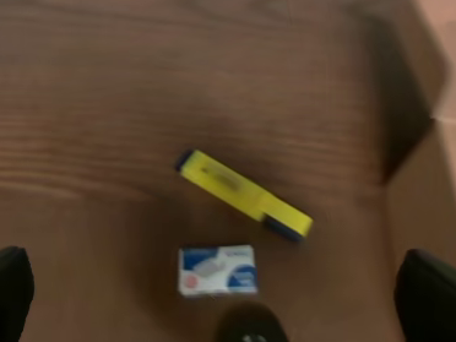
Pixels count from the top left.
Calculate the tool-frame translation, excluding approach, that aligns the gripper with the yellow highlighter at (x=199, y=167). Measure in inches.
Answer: Move 0.4 in to the left and 3.9 in down.
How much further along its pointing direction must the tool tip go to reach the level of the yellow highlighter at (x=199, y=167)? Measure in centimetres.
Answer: Roughly 20.9 cm ahead of the tips.
